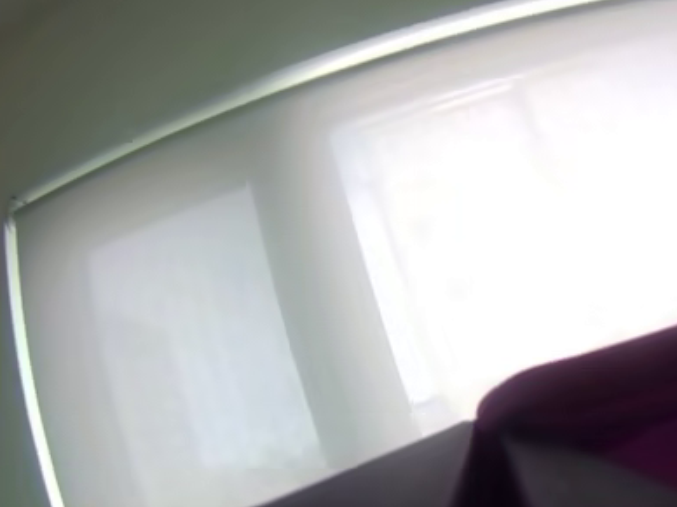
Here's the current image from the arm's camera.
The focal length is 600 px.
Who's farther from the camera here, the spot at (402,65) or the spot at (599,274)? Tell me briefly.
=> That would be the spot at (402,65).
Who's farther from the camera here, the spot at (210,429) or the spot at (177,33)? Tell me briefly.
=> That would be the spot at (177,33).
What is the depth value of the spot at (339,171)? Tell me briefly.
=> Approximately 26.8 inches.
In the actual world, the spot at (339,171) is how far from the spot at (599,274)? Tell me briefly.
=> roughly 12.1 inches
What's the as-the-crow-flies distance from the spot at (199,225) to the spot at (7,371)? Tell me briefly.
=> ~14.0 inches
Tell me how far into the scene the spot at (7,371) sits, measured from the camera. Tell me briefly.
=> Around 29.0 inches.
